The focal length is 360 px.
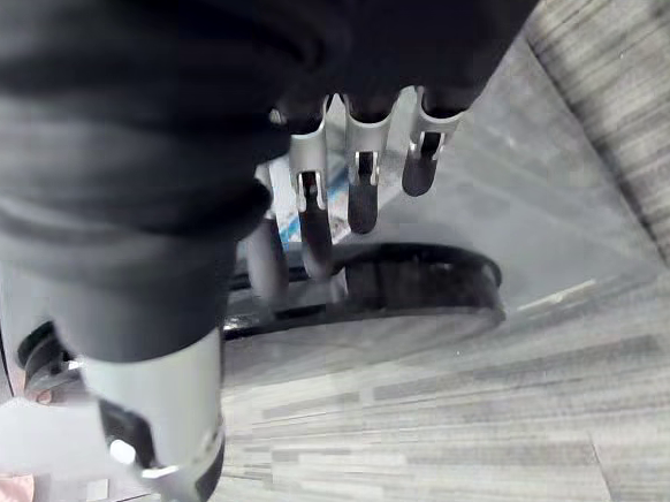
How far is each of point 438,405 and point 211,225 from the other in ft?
2.160

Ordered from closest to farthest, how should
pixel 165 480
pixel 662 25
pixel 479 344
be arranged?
1. pixel 165 480
2. pixel 662 25
3. pixel 479 344

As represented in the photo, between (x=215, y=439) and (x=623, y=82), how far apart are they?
57.4 centimetres

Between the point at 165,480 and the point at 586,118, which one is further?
the point at 586,118

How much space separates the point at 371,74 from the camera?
0.083 metres

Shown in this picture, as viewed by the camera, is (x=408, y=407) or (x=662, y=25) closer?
(x=662, y=25)

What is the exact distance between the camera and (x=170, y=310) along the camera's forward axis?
69 mm

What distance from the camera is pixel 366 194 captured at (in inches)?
6.79

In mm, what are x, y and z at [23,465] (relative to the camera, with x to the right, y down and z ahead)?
(-1410, 974, 1520)

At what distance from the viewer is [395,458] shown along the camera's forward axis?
69.3 cm

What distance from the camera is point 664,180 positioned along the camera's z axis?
16.94 inches

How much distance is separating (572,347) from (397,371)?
0.987 ft

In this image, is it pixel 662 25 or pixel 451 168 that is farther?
pixel 662 25

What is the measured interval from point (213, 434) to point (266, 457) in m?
1.080

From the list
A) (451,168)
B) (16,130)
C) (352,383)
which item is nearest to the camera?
(16,130)

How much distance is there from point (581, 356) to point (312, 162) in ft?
1.635

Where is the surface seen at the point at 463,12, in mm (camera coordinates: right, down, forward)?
(24, -45, 71)

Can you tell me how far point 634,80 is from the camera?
450mm

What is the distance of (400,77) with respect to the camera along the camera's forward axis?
8.7cm

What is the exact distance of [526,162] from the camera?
0.285m

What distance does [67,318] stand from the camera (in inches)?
2.53

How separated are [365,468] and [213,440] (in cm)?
76.5

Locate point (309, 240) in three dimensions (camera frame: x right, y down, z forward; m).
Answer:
(-0.013, -0.005, 0.175)
